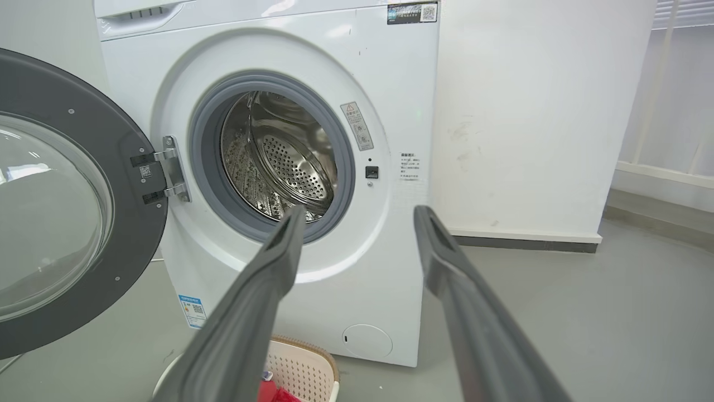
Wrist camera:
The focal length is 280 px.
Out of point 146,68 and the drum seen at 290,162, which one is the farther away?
The drum seen at 290,162
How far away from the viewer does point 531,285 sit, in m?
0.880 meters
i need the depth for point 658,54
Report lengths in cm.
106.8 centimeters
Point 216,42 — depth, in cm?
45.1 centimeters
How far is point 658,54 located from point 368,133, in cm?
147.4 centimeters
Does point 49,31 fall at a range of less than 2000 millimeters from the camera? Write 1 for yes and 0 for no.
1
